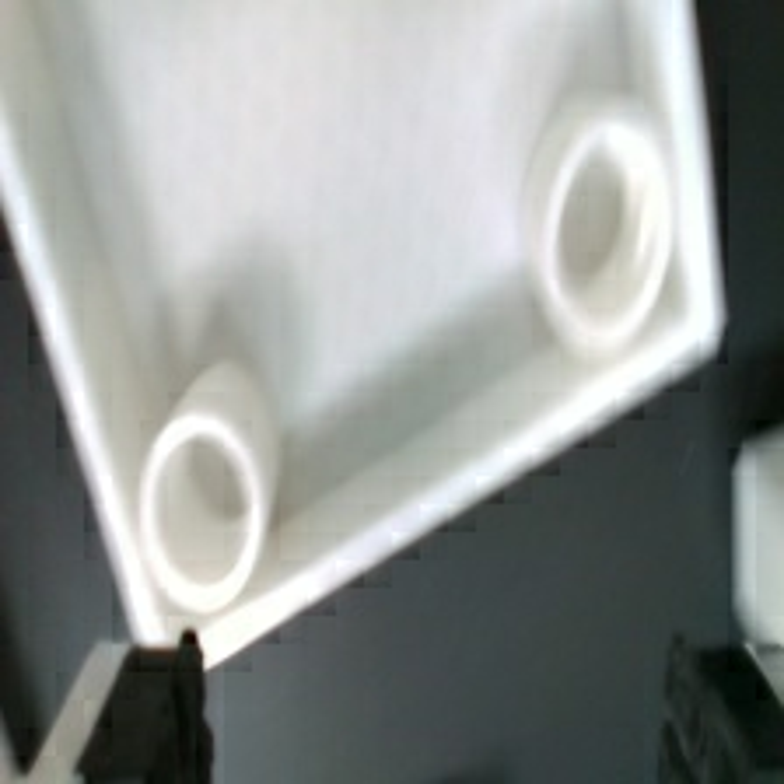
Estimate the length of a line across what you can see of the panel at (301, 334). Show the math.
Real size ~ 17.4 cm
Edges: (43, 334), (719, 334)
Apparent size = 719 - 43 = 676 px
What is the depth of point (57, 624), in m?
0.184
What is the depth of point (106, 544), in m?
0.181
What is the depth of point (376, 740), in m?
0.199
